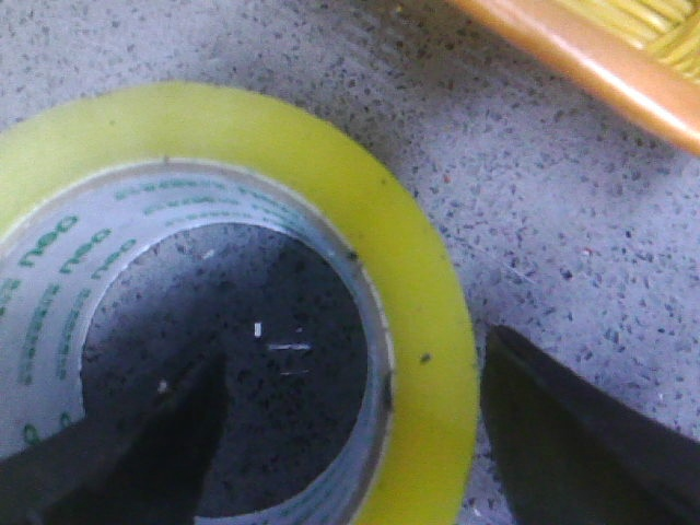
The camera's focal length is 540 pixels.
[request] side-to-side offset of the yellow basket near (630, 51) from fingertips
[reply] 4.5 centimetres right
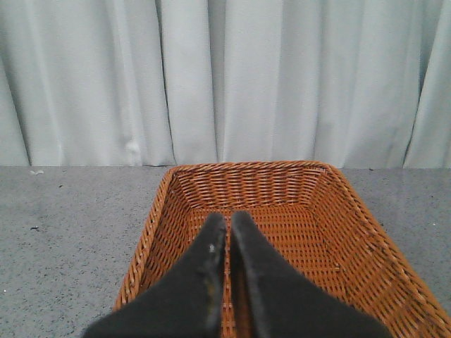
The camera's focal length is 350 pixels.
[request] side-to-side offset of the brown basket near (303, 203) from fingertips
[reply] 11.8 centimetres right
